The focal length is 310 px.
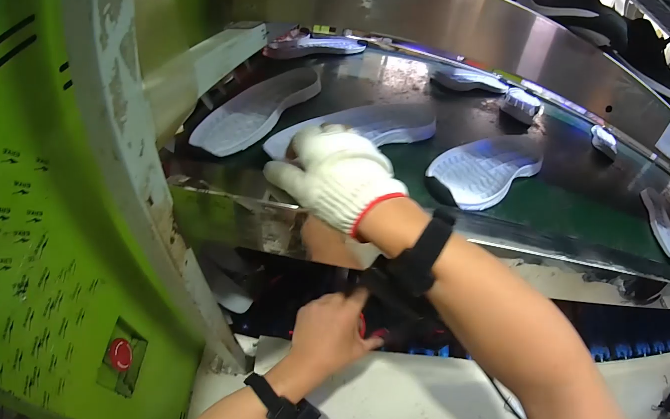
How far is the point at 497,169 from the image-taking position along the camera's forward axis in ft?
1.324

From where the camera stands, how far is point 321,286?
0.575 metres

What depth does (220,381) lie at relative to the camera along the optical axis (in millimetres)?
446

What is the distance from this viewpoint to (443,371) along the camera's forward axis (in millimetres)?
479

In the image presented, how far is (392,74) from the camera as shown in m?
0.634

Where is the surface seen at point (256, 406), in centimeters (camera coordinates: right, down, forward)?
(-9.7, 21.6, 28.4)

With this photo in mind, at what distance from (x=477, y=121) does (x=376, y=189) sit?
0.398 meters

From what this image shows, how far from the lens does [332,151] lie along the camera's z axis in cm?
26.2

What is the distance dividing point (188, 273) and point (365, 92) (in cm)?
44.4

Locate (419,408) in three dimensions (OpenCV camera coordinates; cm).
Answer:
(13.6, 34.7, 43.7)

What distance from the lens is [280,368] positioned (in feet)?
1.110

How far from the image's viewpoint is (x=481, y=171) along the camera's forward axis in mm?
394

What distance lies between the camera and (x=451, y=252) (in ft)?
0.710

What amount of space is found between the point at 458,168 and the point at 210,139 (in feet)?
1.114

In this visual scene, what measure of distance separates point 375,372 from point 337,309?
197 millimetres

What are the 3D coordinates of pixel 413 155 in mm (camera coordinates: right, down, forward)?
(107, -75, 409)

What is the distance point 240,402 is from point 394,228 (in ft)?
0.857
